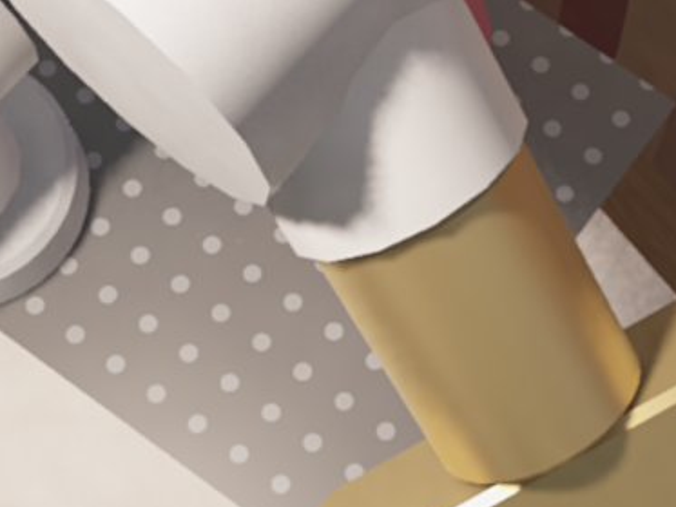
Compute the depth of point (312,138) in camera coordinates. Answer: 0.361 meters
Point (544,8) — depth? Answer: 1.552 meters
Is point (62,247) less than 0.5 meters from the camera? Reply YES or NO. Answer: NO
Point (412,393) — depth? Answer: 0.410 meters
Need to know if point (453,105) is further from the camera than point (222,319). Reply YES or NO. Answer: NO
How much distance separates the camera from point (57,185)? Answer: 0.730 meters
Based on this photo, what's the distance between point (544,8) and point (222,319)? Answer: 0.884 meters
